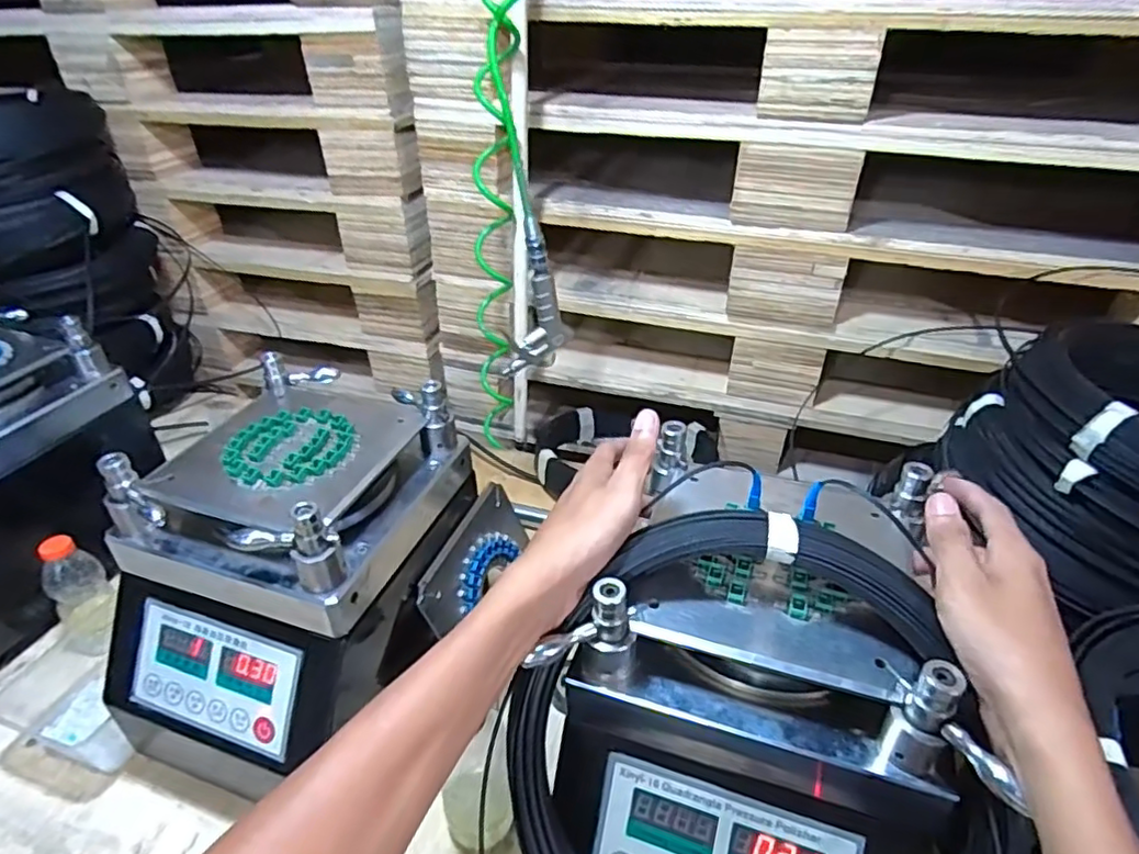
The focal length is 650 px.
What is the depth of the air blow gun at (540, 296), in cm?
75.0
